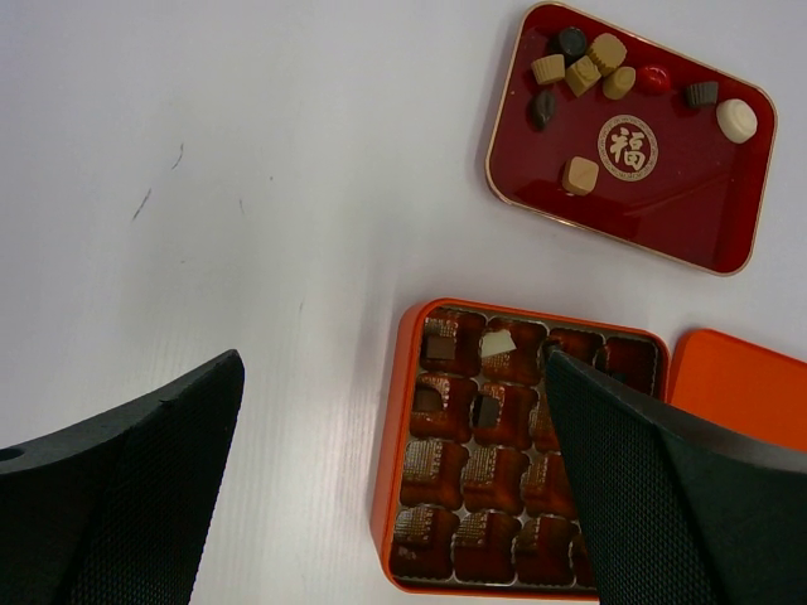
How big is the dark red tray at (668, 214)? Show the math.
Real size ≈ 23.4 cm
Edges: (503, 93), (765, 181)
Size in pixels = √((765 − 503)² + (181 − 93)²) = 276 px
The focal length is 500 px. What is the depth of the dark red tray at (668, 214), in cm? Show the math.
Distance = focal length × real size / size in pixels = 500 × 23.4 / 276 = 42.4 cm
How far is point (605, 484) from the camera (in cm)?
10.7
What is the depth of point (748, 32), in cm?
43.3
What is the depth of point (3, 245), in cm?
31.2
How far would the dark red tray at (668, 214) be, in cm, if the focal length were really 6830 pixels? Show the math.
Distance = focal length × real size / size in pixels = 6830 × 23.4 / 276 = 579.1 cm
